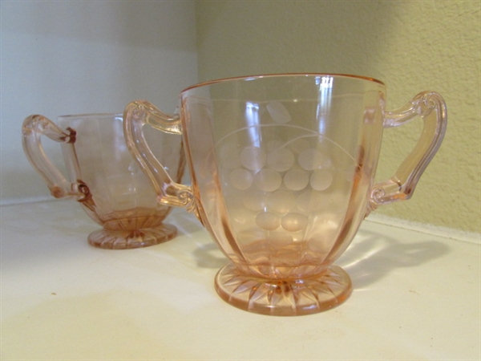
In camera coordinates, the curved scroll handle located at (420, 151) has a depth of 286 millimeters.
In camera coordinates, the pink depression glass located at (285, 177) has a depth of 273 millimeters.
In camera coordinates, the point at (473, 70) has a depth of 357 millimeters.
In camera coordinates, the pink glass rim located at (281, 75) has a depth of 258 millimeters.
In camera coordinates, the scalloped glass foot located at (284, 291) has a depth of 277 millimeters.
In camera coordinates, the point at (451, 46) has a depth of 367 millimeters.
